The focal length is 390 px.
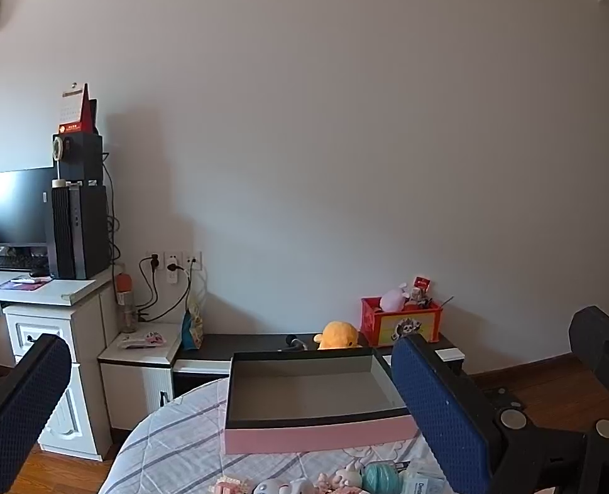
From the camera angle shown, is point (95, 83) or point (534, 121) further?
point (534, 121)

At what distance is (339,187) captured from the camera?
1.722 metres

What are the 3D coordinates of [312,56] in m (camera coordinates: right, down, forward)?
(0.064, -0.872, 1.632)

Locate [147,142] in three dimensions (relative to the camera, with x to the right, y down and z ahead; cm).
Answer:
(-69.6, -47.1, 158.9)

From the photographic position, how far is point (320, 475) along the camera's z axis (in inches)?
16.13

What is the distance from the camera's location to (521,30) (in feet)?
5.699

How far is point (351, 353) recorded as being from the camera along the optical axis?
0.746 metres

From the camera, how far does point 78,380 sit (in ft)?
3.780

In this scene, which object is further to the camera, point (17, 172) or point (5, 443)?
point (17, 172)

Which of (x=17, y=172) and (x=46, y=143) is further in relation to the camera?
(x=46, y=143)

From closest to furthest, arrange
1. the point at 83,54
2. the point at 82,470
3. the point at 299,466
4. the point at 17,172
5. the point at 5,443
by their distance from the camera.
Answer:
the point at 5,443 → the point at 299,466 → the point at 82,470 → the point at 17,172 → the point at 83,54

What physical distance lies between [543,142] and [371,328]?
1.423m

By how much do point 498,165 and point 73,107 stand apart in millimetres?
2023

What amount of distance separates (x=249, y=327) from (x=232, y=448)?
1279 millimetres

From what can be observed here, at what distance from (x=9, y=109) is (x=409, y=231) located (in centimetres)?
211.1

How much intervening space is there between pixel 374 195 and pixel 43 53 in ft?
5.954

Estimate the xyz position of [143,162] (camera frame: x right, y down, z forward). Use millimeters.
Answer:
(-715, -379, 1598)

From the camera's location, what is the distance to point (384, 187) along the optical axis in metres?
1.747

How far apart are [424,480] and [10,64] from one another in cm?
231.8

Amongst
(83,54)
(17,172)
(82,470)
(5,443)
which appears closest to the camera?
(5,443)

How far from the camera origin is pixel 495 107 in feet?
5.814

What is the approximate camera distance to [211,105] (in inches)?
63.21

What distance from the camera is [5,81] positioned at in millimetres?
1438
